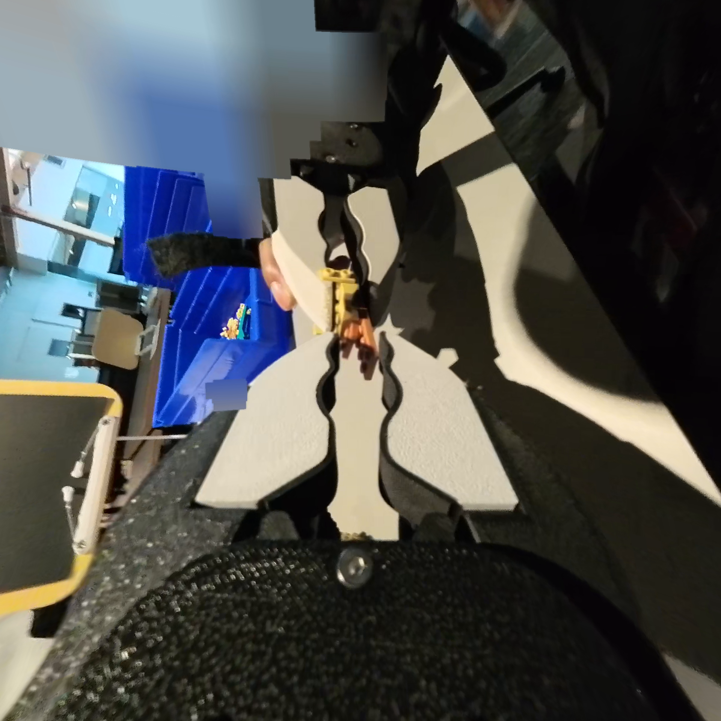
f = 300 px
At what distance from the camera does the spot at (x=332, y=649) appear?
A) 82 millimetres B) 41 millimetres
B
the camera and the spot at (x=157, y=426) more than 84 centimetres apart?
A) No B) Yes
A
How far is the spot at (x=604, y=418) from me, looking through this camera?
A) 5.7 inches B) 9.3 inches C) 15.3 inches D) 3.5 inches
A
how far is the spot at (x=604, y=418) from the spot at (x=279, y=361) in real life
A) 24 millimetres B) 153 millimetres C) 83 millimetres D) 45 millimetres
B
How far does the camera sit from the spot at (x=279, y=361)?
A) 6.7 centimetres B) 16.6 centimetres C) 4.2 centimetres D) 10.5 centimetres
D
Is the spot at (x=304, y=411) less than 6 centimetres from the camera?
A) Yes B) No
B
